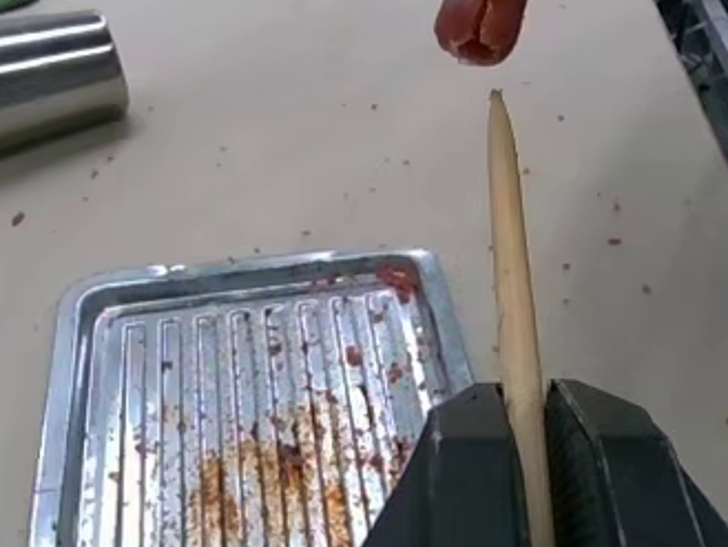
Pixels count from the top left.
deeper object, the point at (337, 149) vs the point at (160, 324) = point at (337, 149)
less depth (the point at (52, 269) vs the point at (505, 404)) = point at (505, 404)
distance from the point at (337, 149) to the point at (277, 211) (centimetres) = 4.7
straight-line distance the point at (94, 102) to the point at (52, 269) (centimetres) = 8.9
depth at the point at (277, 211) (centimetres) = 36.4
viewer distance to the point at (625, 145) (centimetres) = 37.4
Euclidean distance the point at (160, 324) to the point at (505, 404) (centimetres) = 23.7
